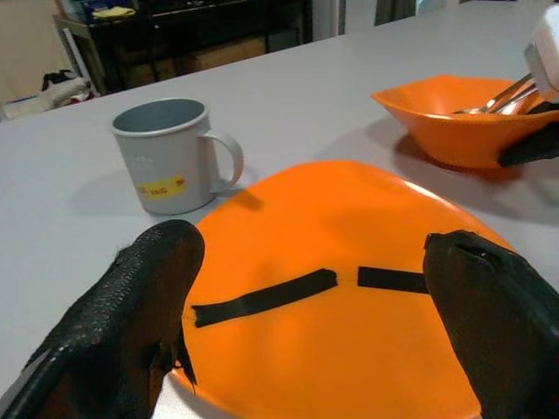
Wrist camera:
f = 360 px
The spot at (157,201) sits 28.9 centimetres from the camera.
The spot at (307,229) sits 26.6 centimetres from the camera.
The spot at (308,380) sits 17.2 centimetres from the camera.
